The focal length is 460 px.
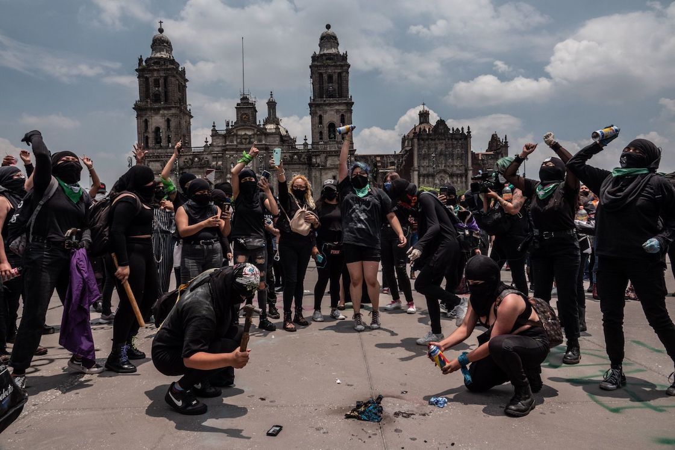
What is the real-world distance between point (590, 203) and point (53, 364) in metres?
8.77

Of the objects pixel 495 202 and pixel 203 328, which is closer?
pixel 203 328

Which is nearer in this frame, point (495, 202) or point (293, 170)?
point (495, 202)

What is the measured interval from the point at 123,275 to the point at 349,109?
65.9 meters

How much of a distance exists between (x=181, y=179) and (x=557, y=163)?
4.85 m

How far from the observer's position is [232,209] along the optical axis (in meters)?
6.66

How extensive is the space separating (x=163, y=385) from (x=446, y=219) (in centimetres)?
329

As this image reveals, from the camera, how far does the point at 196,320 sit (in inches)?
122

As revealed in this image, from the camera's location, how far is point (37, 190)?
3.87m

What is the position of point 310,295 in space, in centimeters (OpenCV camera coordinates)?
(-50, 129, 845)

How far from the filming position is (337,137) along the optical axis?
68.4 meters

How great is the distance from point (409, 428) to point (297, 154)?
6785 cm

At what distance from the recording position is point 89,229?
4.23 meters

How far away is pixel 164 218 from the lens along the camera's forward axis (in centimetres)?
711

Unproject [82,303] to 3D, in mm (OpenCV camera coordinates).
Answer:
(-2264, 697, 4105)

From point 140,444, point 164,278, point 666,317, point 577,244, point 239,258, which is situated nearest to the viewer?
point 140,444

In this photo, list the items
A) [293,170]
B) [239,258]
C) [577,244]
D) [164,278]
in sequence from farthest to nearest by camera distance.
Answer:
1. [293,170]
2. [164,278]
3. [239,258]
4. [577,244]

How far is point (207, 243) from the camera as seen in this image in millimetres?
5121

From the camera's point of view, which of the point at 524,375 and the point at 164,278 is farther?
the point at 164,278

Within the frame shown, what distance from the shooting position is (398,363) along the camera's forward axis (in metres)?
4.41

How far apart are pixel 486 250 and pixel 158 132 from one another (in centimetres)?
6721

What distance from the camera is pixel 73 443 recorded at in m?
2.88

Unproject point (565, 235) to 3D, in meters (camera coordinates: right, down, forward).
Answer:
(2.22, 0.10, 4.50)
